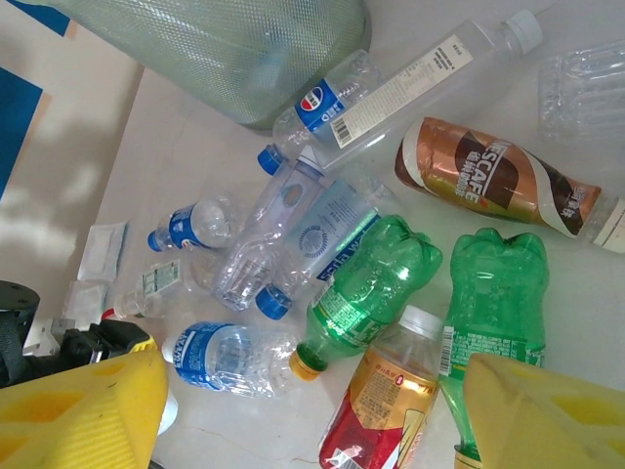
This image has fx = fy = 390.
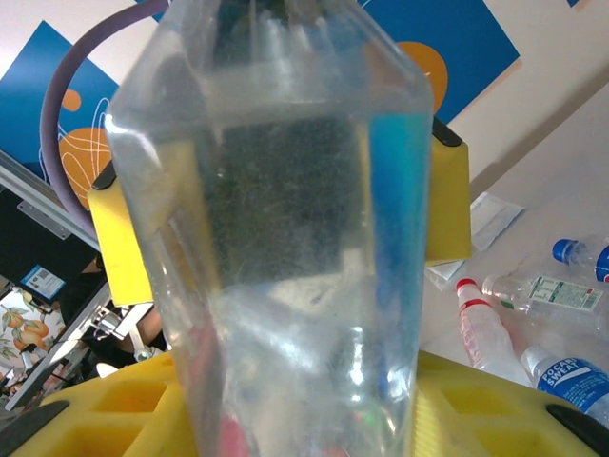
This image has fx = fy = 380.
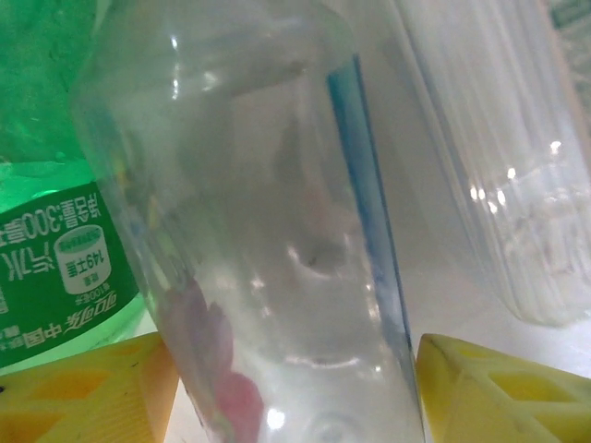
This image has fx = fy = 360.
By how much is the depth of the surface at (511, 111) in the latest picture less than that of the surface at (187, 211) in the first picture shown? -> 13.2 inches
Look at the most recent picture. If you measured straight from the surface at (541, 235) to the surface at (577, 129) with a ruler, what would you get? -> ~1.4 inches
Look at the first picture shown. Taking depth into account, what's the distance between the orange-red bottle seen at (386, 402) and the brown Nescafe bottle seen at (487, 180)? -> ~6.5 inches
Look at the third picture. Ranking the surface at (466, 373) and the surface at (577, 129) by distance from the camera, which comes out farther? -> the surface at (577, 129)
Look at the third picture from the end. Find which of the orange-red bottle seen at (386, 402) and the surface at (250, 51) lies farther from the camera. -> the surface at (250, 51)
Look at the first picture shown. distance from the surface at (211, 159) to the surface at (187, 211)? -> ~5.0 inches
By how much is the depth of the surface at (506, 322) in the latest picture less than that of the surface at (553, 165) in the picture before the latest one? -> 19.2 inches
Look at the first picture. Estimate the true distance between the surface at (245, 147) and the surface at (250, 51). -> ~6.6 inches
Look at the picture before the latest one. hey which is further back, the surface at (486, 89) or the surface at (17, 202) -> the surface at (17, 202)
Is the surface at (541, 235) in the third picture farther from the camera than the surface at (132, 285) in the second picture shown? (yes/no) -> yes
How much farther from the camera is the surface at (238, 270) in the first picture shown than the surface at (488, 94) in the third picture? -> 10.9 inches
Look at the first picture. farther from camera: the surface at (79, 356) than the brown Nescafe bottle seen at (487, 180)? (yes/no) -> yes
